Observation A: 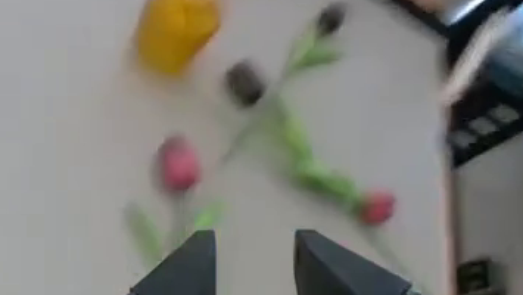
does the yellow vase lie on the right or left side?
Left
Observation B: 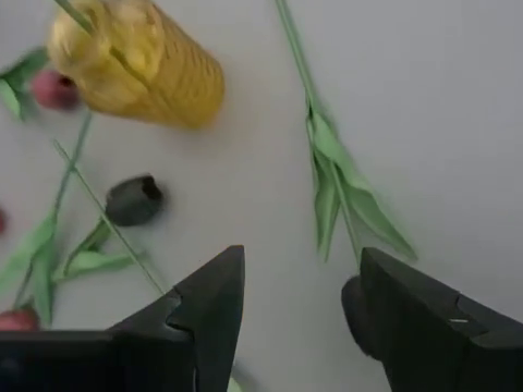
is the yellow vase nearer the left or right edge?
Left
